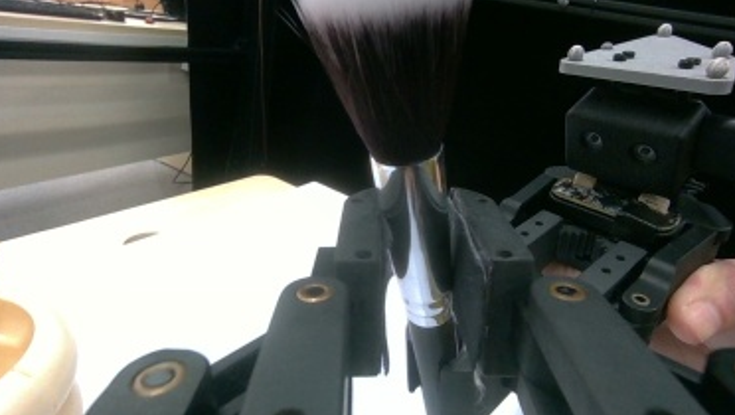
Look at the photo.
What is the direct line distance between the brush at <406, 89> and the spot at pixel <113, 317>?
A) 34.1 cm
B) 22.3 cm
C) 14.6 cm
A) 34.1 cm
Estimate how far from the lens the brush at <406, 89> is.
A) 17.6 cm
B) 5.0 cm
C) 7.6 cm
D) 11.6 cm
C) 7.6 cm
Identify the one closer to the camera: the spot at pixel <508, 338> or the spot at pixel <496, 178>.
A) the spot at pixel <508, 338>
B) the spot at pixel <496, 178>
A) the spot at pixel <508, 338>
From the camera's point of view, is the spot at pixel <113, 317> more than 72 cm away?
A) Yes
B) No
B) No
Taking 300 cm as the threshold, is the spot at pixel <253, 95> beyond it from the camera?
A) Yes
B) No
B) No
